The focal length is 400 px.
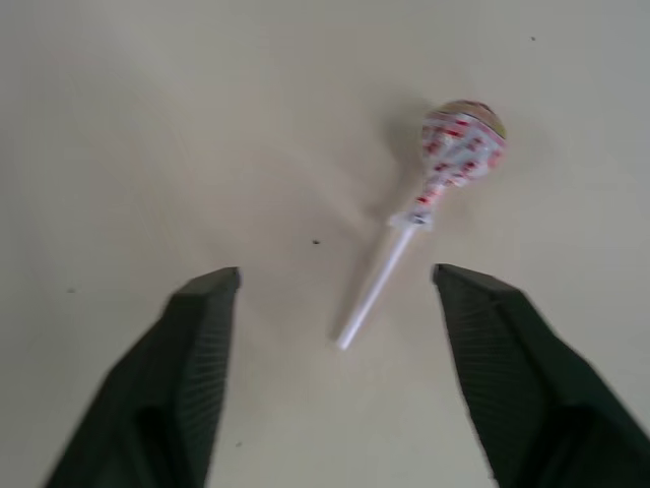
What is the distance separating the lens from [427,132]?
0.467 feet

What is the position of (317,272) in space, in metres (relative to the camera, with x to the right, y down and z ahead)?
(0.000, 0.011, 0.145)

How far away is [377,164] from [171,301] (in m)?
0.102

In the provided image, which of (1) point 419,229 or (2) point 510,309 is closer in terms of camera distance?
(2) point 510,309

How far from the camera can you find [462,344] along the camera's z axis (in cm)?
8.6

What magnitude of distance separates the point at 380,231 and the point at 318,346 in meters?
0.047

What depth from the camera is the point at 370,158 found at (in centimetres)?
15.5

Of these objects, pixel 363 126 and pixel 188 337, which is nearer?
pixel 188 337

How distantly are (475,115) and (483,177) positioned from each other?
0.024 metres

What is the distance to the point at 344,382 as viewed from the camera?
12.7 cm

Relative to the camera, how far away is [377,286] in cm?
14.3

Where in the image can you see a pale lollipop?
(462,133)

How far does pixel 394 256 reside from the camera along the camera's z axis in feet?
0.476

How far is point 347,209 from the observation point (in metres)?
0.152

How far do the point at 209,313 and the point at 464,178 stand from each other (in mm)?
102

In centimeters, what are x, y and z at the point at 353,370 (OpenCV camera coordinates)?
(1.2, 4.2, 12.9)

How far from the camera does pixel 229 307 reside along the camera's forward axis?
0.293 feet
